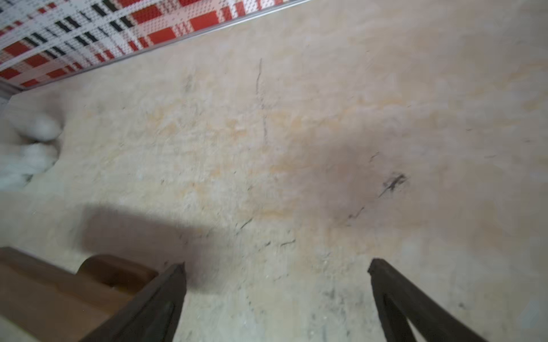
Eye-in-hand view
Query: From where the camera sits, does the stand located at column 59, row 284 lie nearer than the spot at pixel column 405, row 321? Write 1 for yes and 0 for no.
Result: 0
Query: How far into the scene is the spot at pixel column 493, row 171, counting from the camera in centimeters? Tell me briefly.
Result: Approximately 18cm.
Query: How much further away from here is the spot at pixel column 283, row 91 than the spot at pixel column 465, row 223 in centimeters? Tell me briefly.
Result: Something like 11cm.
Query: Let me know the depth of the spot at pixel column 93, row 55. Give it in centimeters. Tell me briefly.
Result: Around 49cm.
